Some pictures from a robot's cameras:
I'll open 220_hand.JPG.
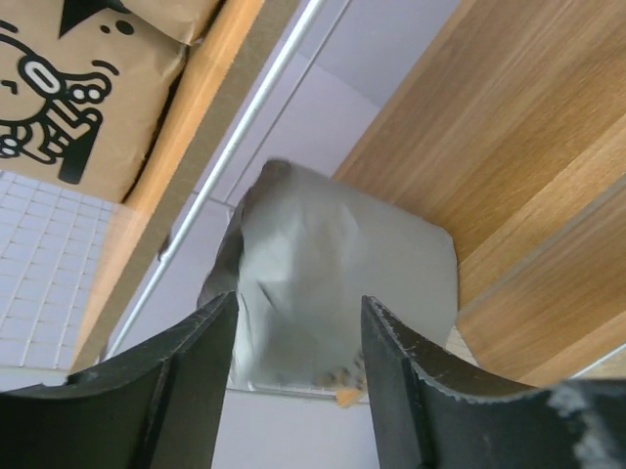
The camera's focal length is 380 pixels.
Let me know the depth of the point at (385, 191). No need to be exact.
295 mm
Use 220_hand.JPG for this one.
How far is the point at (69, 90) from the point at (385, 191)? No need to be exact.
209 mm
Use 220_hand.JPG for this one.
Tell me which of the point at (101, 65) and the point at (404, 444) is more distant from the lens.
The point at (101, 65)
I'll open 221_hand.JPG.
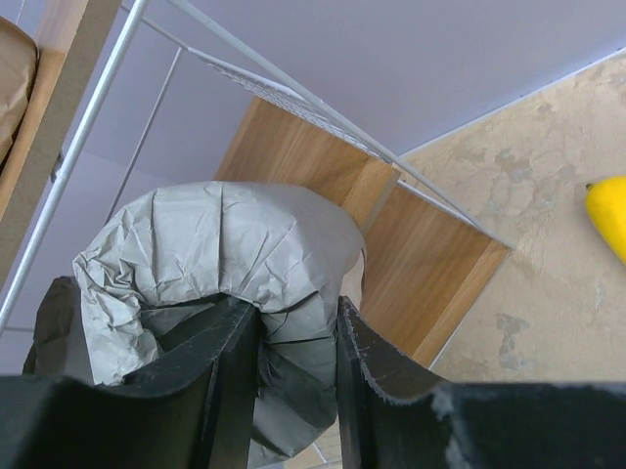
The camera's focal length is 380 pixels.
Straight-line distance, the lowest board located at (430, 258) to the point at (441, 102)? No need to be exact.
188 mm
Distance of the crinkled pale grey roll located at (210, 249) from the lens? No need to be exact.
120 mm
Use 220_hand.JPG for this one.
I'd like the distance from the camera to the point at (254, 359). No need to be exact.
168 mm
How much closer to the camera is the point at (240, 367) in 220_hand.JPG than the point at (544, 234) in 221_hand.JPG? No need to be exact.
221 mm
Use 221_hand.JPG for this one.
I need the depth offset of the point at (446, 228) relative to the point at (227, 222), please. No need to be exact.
328 mm
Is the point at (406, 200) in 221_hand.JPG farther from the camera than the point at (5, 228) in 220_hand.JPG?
Yes
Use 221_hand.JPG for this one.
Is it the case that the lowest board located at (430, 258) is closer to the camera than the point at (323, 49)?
No
